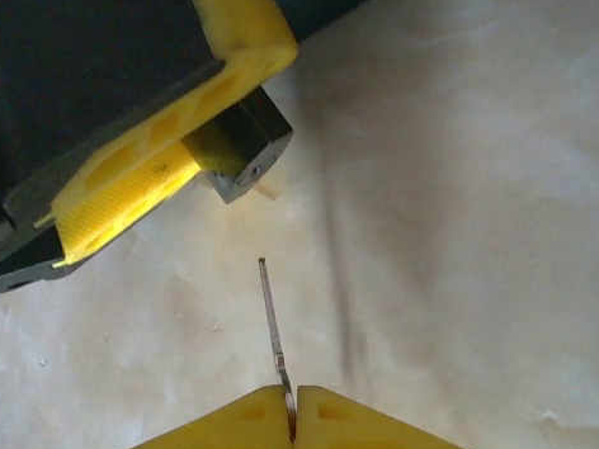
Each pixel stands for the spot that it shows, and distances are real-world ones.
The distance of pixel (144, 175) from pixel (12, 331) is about 6.4 in.
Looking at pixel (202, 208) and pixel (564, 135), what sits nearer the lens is pixel (564, 135).
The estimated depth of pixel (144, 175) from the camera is 4.4 in.
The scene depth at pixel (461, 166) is 4.1 in.
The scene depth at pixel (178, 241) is 6.3 in.
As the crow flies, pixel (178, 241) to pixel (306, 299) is 2.2 in.
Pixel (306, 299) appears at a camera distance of 4.8 in.
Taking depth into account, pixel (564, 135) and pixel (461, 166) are 0.8 in apart.
